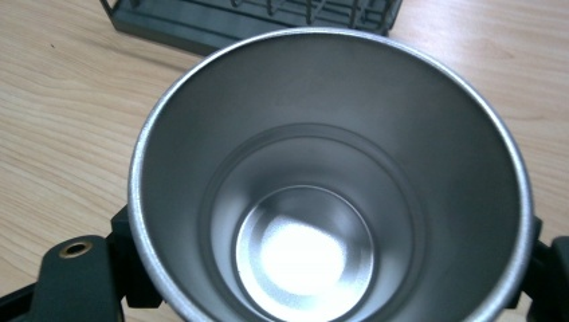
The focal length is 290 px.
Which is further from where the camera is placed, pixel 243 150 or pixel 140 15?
pixel 140 15

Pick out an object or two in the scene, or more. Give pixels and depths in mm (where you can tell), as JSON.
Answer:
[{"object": "empty cup", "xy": [322, 167]}, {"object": "basket", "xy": [255, 23], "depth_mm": 225}]

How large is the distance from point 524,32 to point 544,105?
0.283ft

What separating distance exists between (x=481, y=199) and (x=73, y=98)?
0.26 meters

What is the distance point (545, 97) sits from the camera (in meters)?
0.21

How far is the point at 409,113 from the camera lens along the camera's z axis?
72 mm

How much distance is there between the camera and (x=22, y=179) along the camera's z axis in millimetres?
183

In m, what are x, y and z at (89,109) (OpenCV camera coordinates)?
(-0.143, -0.038, 0.213)

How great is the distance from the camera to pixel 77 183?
7.12 inches

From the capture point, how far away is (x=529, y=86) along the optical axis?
0.710 feet

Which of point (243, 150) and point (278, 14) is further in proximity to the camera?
point (278, 14)

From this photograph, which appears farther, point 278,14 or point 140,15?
point 140,15

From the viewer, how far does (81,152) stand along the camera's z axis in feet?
0.63

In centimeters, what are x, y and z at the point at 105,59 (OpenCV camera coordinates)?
(-14.9, -8.4, 24.1)

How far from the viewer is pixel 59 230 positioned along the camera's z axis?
0.17 meters

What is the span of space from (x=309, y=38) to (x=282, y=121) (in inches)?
1.00

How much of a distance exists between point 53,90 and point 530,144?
344mm

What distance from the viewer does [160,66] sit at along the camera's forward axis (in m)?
0.23
